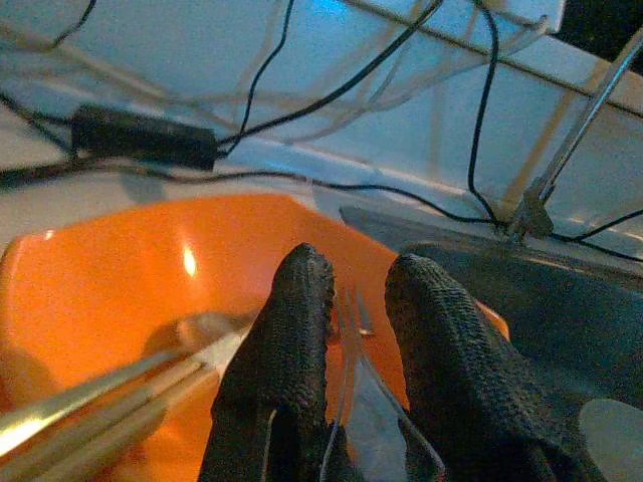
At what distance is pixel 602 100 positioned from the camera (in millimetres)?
466

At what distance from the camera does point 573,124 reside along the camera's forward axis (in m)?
0.534

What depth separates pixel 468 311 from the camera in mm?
72

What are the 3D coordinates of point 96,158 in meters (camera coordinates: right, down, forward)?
(-0.210, -0.077, 0.369)

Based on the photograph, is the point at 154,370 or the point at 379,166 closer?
the point at 154,370

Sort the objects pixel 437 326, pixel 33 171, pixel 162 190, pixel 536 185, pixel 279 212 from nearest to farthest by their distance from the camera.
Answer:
pixel 437 326 → pixel 279 212 → pixel 33 171 → pixel 162 190 → pixel 536 185

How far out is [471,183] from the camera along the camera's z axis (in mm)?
470

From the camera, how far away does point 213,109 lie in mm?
441

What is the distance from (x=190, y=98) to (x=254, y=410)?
43.6cm

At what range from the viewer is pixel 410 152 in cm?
51.9

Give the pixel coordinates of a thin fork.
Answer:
(354, 332)

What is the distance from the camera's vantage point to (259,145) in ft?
1.548

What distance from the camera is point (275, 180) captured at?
46.7 centimetres

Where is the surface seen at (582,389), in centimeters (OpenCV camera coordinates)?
(35.6, 20.6, 57.1)

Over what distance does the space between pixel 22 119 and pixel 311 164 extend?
29.5 centimetres

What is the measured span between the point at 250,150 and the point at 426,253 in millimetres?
233

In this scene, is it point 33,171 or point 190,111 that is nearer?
point 33,171

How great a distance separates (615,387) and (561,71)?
429 mm
